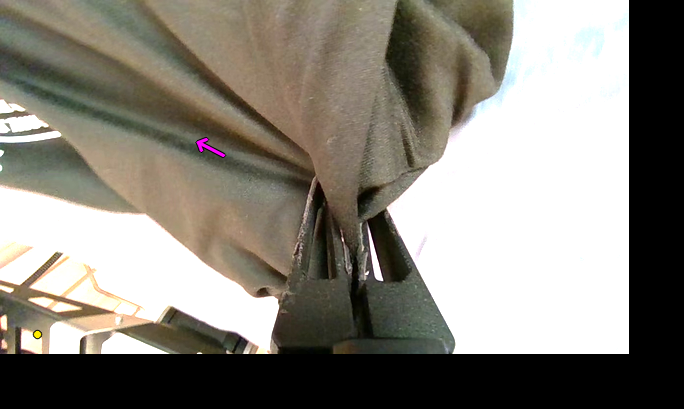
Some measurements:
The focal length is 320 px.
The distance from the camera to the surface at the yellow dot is 46.4 centimeters.
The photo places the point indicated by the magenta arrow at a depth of 16.4 centimeters.
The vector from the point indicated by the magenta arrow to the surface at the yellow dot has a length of 52.5 centimeters.
